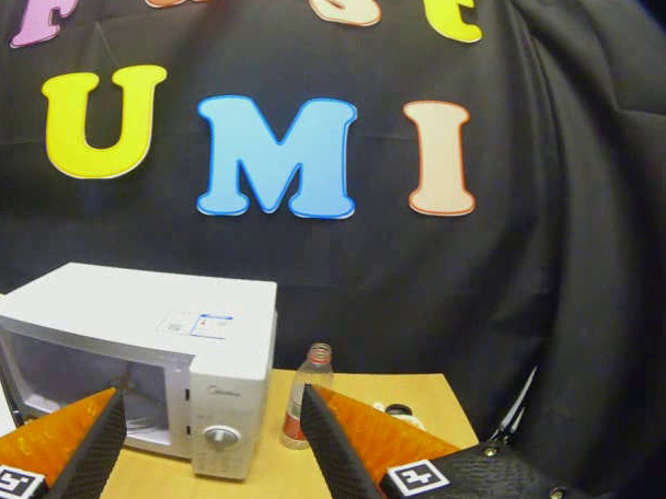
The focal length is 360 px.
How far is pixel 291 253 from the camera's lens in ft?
2.497

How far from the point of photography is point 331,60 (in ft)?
2.321

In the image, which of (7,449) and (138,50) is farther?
(138,50)

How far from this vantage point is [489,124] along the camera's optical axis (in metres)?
0.785

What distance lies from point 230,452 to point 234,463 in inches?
1.17

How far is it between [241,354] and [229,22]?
31.71 inches

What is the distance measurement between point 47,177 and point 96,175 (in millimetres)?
149

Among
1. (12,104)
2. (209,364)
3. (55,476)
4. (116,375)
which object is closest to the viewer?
(55,476)

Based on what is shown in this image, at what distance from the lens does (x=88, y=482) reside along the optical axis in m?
0.064

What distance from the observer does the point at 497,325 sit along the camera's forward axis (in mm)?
839

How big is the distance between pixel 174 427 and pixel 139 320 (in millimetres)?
172

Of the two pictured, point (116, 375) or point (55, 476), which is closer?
point (55, 476)

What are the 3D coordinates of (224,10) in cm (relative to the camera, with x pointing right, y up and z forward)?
(-19.7, 66.1, 63.8)

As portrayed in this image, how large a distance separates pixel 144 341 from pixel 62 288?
24.3 centimetres

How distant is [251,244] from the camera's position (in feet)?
2.441

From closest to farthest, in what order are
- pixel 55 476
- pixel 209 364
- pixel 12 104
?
pixel 55 476 < pixel 209 364 < pixel 12 104

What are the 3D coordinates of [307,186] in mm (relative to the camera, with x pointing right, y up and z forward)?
(-51, 152, 744)

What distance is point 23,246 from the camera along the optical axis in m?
0.633

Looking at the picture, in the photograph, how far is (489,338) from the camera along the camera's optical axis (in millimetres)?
848

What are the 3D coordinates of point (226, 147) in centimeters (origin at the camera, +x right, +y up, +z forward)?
(-21.9, 25.3, 70.0)

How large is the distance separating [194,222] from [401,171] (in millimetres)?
483

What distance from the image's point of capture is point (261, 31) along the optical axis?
0.666 metres

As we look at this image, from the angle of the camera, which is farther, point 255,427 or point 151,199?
point 151,199
